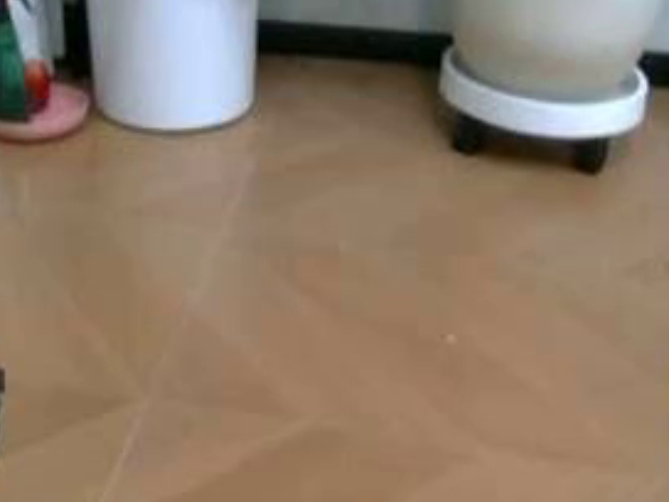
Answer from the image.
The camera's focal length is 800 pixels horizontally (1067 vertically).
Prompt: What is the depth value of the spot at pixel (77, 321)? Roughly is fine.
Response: 110 centimetres.

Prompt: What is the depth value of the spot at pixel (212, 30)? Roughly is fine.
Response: 163 centimetres.

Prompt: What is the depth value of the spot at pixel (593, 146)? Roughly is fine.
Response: 161 centimetres.

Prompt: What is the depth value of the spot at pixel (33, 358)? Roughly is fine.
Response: 102 centimetres.

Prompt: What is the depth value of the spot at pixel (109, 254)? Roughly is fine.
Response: 125 centimetres.

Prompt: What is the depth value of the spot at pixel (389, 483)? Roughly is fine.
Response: 89 centimetres.

